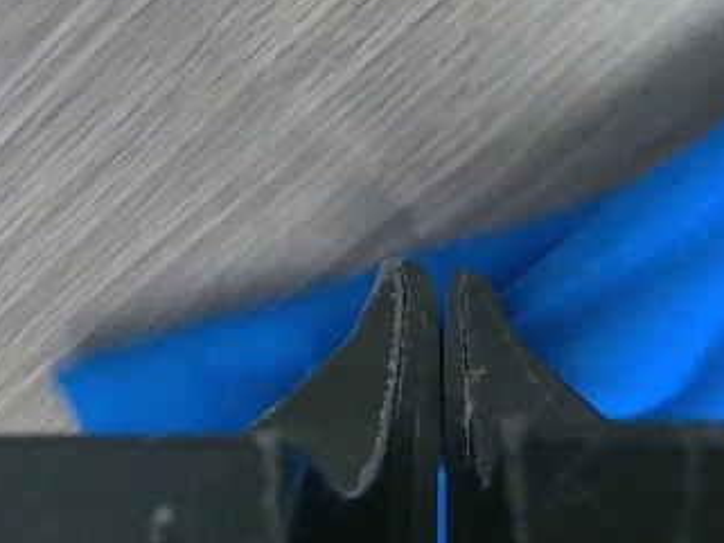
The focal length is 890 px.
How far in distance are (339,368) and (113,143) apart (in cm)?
10.2

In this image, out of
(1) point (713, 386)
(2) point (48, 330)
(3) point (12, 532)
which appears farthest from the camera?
(2) point (48, 330)

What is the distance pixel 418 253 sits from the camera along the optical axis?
0.183 metres

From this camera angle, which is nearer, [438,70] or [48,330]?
[438,70]

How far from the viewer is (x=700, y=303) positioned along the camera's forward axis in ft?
0.546

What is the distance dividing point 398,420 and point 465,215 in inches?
3.87

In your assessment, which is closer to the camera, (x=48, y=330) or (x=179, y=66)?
(x=179, y=66)

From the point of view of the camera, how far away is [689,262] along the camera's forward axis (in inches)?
6.44

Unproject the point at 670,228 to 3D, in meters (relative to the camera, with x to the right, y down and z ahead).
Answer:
(0.058, -0.008, 0.161)

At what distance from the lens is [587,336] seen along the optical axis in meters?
0.171

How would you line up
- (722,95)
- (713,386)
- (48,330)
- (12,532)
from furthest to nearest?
(48,330), (713,386), (722,95), (12,532)

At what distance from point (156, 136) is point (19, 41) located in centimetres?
3.1

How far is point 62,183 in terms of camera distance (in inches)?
7.41

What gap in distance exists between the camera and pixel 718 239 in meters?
0.161

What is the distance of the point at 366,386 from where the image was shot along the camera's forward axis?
0.303 feet

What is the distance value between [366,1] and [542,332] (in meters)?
0.071

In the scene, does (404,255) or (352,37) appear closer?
(352,37)

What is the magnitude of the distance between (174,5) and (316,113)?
3.3cm

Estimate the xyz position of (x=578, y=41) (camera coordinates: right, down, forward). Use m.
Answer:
(0.040, -0.042, 0.156)

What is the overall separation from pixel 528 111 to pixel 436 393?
8.6 cm

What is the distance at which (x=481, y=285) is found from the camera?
0.424ft

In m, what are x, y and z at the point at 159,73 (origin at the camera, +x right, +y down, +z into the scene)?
(-0.039, -0.038, 0.173)

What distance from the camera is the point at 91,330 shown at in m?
0.206
